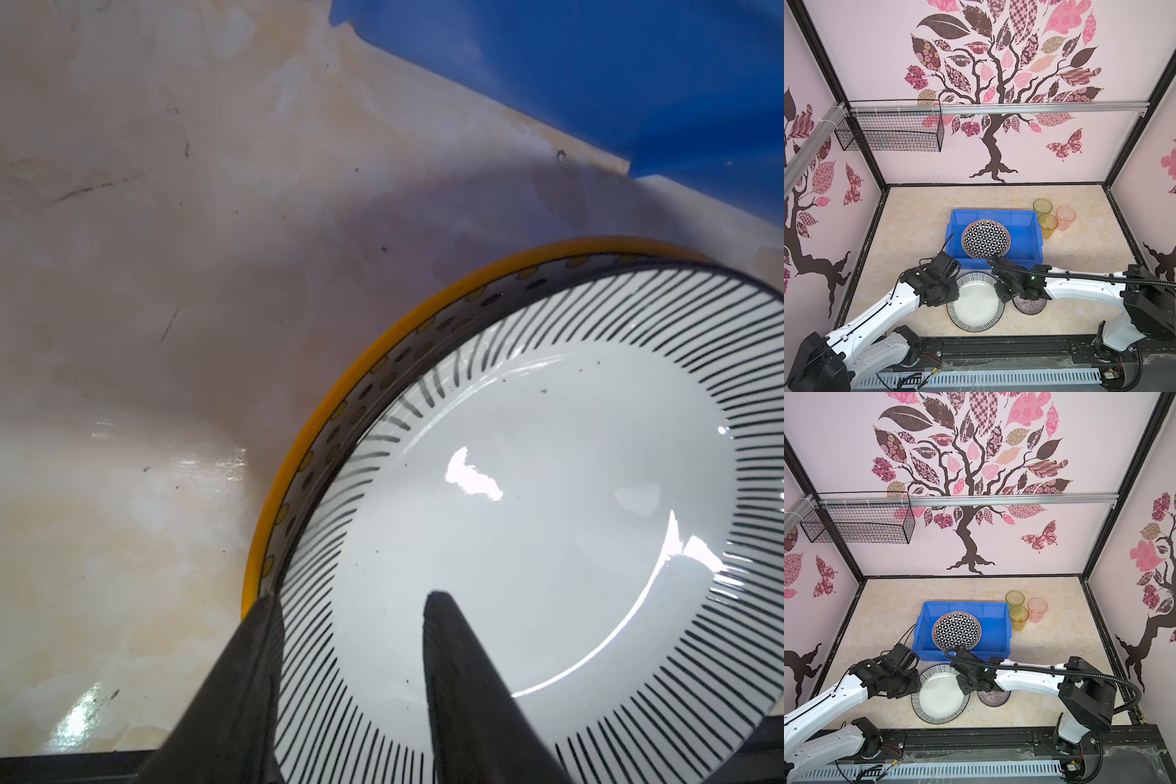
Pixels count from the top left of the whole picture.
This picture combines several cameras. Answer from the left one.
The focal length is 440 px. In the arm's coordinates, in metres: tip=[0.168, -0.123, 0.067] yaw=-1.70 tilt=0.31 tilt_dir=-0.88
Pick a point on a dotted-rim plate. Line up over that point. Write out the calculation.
Dotted-rim plate: at (382, 363)
Going straight down, the gripper lands at: (318, 539)
Error right in the picture: about 0.016 m
Error up in the picture: about 0.048 m
Picture right, in the arm's axes = (cos(yaw), sin(yaw)) = (cos(-1.70), sin(-1.70)) = (-0.129, -0.992)
Picture up, in the arm's axes = (-sin(yaw), cos(yaw)) = (0.992, -0.129)
Move = error right * picture right + error up * picture up = 0.016 * (-0.129, -0.992) + 0.048 * (0.992, -0.129) = (0.046, -0.022) m
Goal = tip + move = (0.168, -0.123) + (0.046, -0.022) = (0.214, -0.145) m
Length of the move = sqrt(0.046^2 + (-0.022)^2) = 0.051 m
Lined up already (within 0.02 m)? 0.051 >= 0.02, so no
